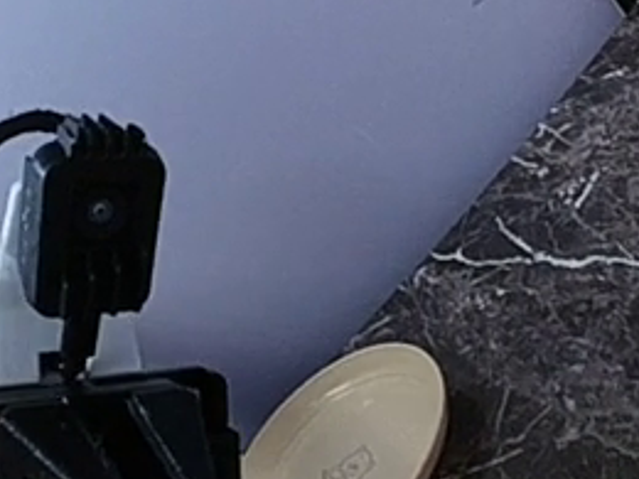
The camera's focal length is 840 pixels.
Operator: Range to pixel (3, 364)? Tell me briefly.
Robot: 9.4 in, roughly.
Operator: distance from pixel (468, 367) to pixel (89, 214)? Tell me briefly.
Robot: Close to 16.8 in.
Operator: Check whether the distance from the camera to pixel (65, 286) is below 5 in. Answer yes or no.
Robot: No.
Operator: Which sits closer to the camera, pixel (632, 295) or pixel (89, 214), in this frame? Tell me briefly.
Robot: Closer: pixel (89, 214)
Operator: How far from the camera would you say pixel (468, 367) is? Tell me briefly.
Robot: Somewhere near 23.6 in.
Operator: How far is pixel (101, 92) from me, looking through this camera? Tell me briefly.
Robot: Depth: 26.8 in.
